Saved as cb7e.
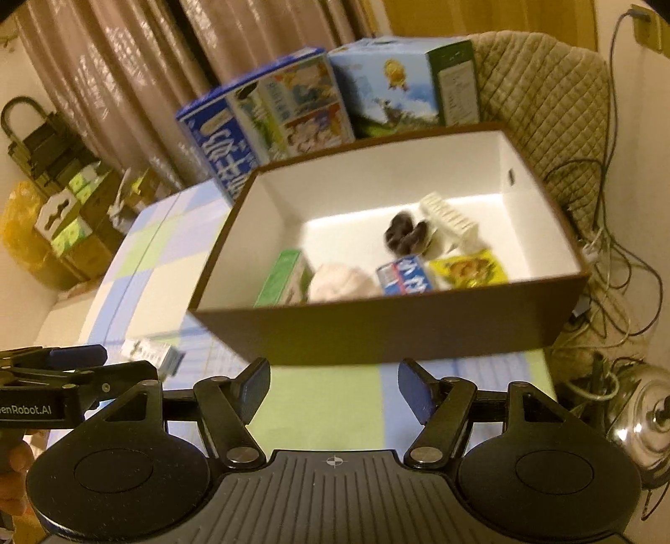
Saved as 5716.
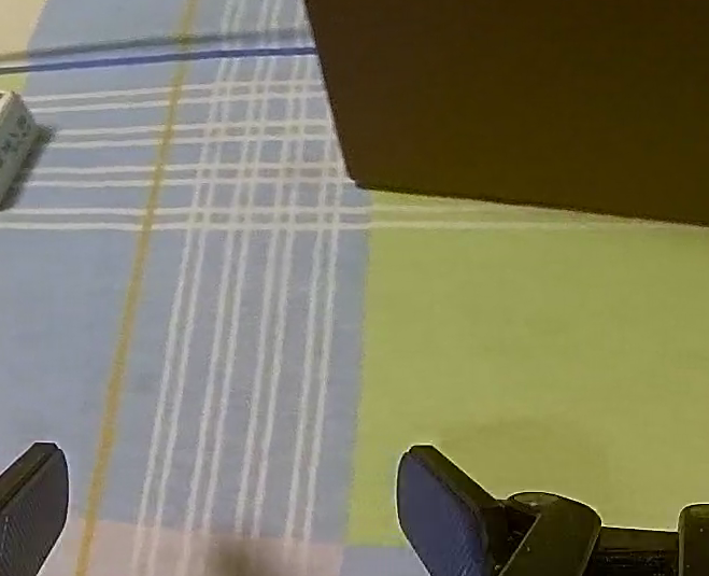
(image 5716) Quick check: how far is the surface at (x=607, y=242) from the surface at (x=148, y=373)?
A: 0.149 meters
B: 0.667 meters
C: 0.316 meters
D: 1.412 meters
A

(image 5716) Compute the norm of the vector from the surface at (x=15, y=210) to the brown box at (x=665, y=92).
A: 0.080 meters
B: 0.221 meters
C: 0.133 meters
B

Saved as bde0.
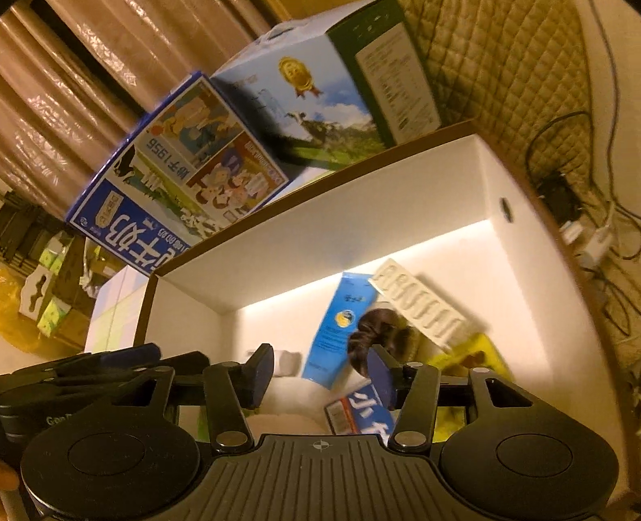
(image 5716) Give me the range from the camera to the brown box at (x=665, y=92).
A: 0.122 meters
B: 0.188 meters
B

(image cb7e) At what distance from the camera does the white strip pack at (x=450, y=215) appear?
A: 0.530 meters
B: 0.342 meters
B

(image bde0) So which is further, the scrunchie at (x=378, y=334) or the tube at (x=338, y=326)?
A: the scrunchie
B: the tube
B

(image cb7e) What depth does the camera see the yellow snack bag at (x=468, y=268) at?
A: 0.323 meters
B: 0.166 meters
A

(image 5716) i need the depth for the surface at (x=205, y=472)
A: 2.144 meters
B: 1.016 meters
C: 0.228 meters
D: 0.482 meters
C

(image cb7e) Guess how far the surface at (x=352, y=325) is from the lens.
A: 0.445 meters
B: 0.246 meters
B

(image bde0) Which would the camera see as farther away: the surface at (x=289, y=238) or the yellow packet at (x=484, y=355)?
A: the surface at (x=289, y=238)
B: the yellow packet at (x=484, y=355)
A

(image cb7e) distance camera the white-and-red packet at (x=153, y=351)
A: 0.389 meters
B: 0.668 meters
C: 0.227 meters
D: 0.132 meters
A

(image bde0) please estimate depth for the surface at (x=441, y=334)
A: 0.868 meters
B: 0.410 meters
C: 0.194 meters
C

